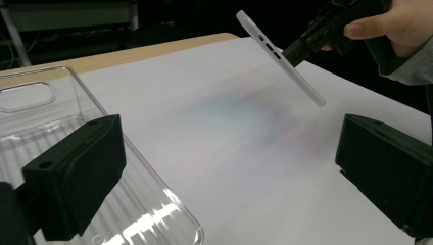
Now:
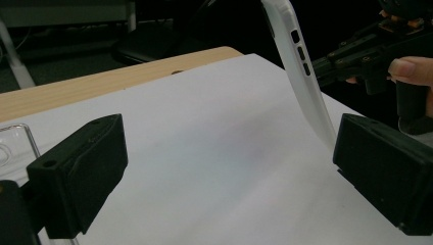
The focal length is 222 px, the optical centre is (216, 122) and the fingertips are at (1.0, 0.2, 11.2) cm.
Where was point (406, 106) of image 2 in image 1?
[379, 55]
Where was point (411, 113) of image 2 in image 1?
[384, 59]
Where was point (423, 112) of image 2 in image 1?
[393, 55]
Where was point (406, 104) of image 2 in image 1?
[378, 53]
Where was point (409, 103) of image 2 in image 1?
[379, 52]
